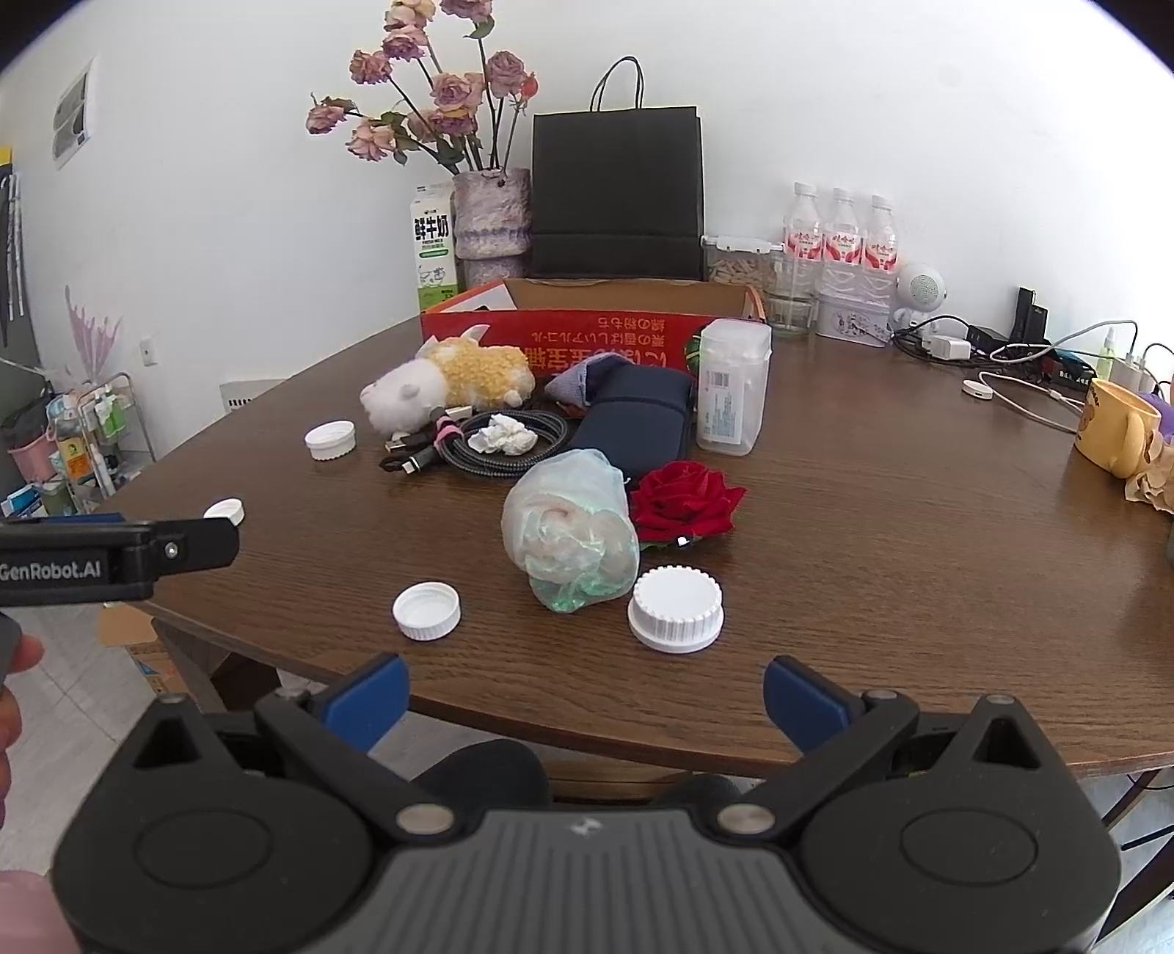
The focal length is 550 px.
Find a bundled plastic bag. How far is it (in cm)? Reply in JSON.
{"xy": [569, 531], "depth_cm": 22.3}
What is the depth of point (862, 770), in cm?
6.5
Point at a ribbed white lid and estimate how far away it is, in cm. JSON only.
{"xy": [674, 610], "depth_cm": 21.8}
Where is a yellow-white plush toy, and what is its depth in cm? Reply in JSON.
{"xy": [454, 372], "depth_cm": 40.8}
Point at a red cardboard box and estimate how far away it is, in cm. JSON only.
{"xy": [646, 319], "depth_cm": 44.9}
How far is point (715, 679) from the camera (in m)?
0.21
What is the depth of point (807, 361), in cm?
57.6
